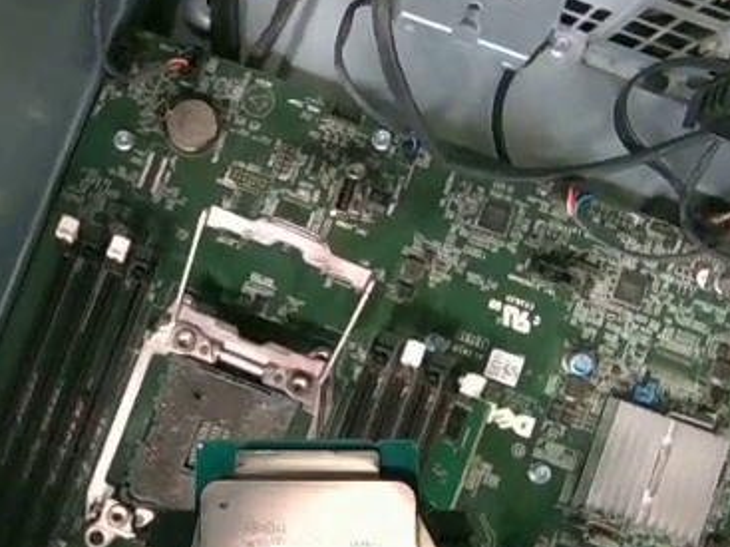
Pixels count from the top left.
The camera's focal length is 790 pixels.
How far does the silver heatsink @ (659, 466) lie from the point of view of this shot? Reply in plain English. The silver heatsink @ (659, 466) is at a depth of 30.9 centimeters.
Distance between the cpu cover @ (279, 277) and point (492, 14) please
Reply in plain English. The segment joining the cpu cover @ (279, 277) and point (492, 14) has a length of 12.7 centimeters.
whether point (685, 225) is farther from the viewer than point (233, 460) yes
